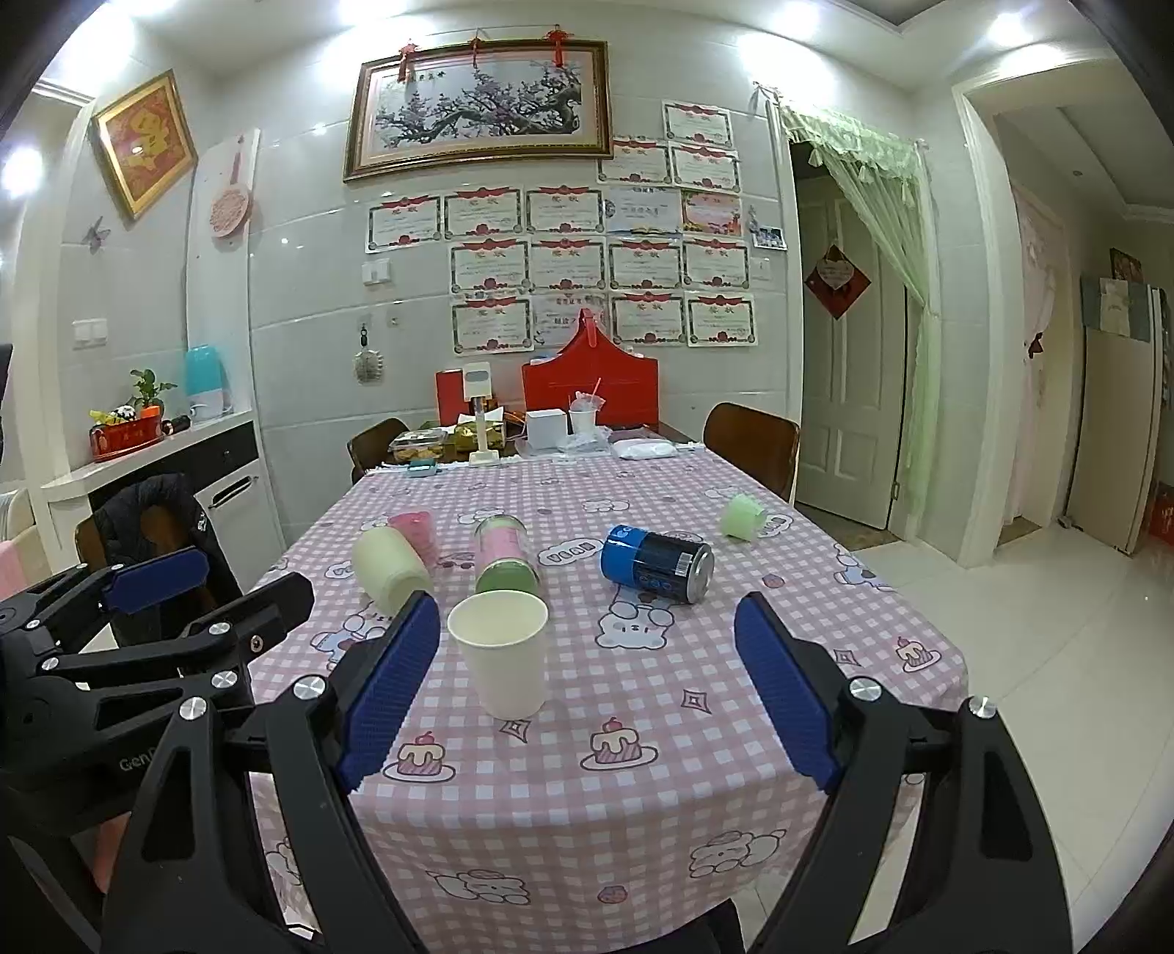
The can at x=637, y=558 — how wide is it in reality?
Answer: about 2.3in
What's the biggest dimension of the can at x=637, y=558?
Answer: about 4.7in
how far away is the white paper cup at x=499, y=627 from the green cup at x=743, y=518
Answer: about 14.5in
